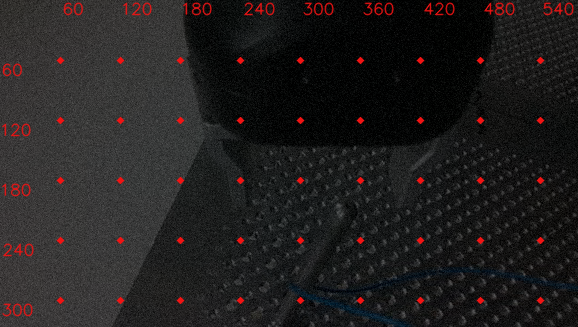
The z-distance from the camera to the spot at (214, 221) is 34.4 cm.
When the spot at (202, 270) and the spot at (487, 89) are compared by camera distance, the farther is the spot at (487, 89).
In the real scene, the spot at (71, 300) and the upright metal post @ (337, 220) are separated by 21.3 cm, point to point.
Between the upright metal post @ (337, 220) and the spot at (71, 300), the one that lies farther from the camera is the spot at (71, 300).
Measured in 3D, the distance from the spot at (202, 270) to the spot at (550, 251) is 32.5 cm.
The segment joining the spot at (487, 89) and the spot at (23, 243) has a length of 52.6 cm.
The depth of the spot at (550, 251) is 39.8 cm.
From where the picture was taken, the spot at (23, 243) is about 30.7 cm away.
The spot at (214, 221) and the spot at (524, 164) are 34.7 cm apart.
